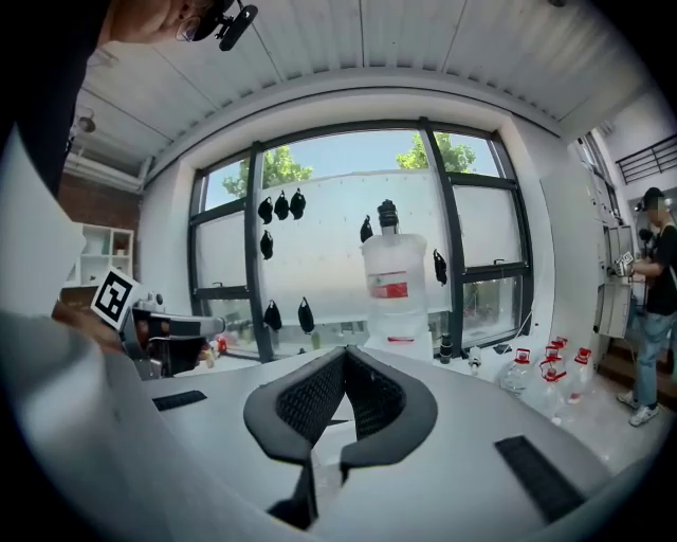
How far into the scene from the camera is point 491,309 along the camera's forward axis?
1176 mm

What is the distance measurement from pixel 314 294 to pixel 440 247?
3.626 feet

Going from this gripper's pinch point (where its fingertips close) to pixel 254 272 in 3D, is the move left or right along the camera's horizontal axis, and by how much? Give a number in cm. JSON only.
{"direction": "left", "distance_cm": 79.8}

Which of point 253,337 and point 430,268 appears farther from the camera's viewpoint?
point 253,337

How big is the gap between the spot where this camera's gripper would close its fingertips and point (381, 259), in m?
0.54

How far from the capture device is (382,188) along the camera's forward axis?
122.3 centimetres

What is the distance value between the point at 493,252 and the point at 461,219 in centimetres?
42.0

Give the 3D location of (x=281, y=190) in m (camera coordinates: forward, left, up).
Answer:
(1.303, 0.591, 0.742)

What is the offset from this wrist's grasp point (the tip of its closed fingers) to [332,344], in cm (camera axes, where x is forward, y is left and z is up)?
(119.0, 11.5, -57.2)

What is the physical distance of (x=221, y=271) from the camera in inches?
53.49

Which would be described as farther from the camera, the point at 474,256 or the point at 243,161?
the point at 243,161

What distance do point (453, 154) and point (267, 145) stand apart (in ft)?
6.11

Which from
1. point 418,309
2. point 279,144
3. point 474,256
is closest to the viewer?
point 418,309

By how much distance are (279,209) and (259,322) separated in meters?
1.01

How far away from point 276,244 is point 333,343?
0.99 meters

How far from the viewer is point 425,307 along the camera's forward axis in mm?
608

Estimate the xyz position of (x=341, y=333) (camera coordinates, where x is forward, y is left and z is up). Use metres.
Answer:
(1.287, 0.048, -0.523)

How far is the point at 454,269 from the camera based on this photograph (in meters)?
1.10

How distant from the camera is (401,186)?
1210 millimetres

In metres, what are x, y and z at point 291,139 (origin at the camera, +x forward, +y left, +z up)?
(1.274, 0.551, 1.314)

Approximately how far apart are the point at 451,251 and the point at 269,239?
1.51m

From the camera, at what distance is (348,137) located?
4.108 ft

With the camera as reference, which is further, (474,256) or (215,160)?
(215,160)

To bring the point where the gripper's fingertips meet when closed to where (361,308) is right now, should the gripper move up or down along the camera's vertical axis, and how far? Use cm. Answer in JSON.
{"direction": "down", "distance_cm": 24.4}

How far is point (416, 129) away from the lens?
1.17 m

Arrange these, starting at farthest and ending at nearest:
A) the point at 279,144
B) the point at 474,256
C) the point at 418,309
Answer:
the point at 279,144 > the point at 474,256 > the point at 418,309

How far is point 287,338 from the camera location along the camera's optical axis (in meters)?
1.34
